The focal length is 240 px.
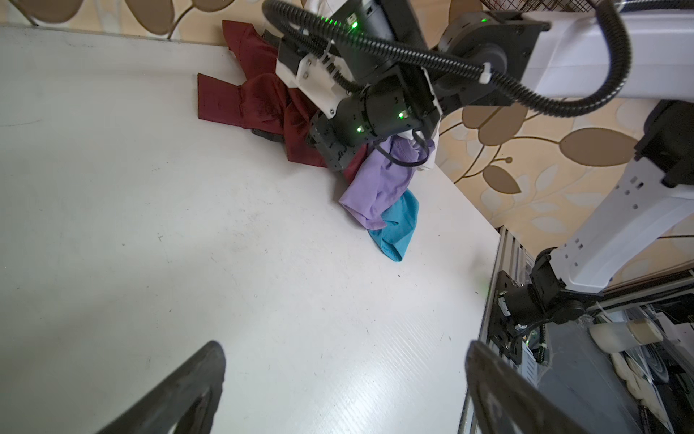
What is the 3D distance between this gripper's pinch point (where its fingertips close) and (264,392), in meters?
0.185

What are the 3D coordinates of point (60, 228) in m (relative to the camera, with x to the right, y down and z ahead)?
(-0.253, 0.011, 0.214)

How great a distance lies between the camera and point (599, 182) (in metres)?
0.594

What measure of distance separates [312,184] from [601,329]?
829mm

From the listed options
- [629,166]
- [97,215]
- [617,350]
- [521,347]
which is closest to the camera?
[97,215]

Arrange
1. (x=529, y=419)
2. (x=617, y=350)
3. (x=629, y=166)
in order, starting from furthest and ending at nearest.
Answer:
(x=617, y=350) > (x=629, y=166) > (x=529, y=419)

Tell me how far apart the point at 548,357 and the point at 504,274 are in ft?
0.535

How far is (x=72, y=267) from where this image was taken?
0.671ft

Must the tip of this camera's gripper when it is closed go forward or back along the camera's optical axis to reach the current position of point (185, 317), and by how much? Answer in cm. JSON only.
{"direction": "forward", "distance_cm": 13.2}

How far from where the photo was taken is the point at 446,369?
1.139 feet

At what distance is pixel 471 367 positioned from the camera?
9.0 cm

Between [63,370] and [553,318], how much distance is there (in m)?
0.615

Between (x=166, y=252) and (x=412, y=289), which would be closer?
(x=166, y=252)

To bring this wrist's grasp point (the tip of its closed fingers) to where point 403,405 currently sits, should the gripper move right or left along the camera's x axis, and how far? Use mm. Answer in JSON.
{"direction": "right", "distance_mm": 69}

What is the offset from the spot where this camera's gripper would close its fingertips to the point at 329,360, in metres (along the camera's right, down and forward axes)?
(-0.018, 0.101, 0.177)

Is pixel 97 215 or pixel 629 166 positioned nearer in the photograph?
pixel 97 215

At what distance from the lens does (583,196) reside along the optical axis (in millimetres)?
620

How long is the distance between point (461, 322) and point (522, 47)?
0.375 metres

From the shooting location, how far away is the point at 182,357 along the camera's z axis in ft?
0.691

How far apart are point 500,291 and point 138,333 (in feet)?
1.932

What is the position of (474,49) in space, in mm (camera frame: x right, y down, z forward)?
(106, -130, 201)

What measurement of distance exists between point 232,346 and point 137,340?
0.075m

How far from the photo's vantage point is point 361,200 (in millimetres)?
389

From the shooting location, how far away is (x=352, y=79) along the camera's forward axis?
10.63 inches

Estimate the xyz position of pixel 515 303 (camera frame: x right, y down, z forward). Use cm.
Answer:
(32.0, 15.6, 45.8)

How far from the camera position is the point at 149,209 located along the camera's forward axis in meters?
0.258
